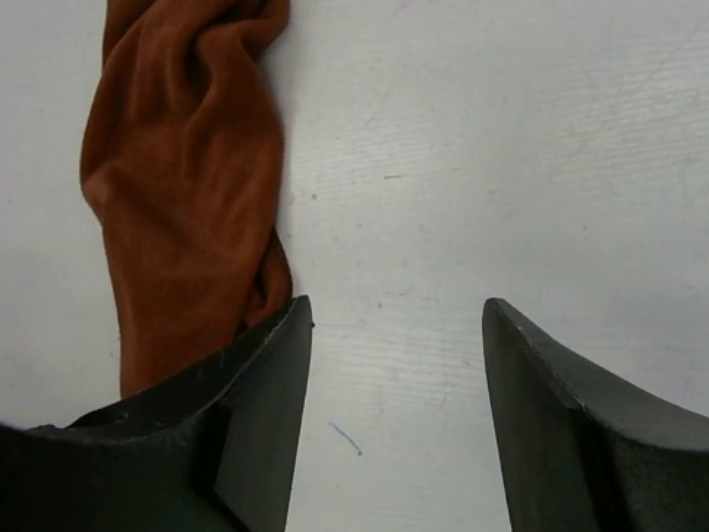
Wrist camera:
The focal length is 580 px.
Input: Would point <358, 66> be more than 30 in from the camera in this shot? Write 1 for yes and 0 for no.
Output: 0
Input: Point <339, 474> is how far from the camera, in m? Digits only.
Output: 0.324
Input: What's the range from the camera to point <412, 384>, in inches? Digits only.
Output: 11.6
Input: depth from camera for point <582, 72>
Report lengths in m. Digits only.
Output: 0.236
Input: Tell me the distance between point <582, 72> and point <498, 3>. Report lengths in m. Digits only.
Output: 0.050
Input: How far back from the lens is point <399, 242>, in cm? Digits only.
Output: 28.9
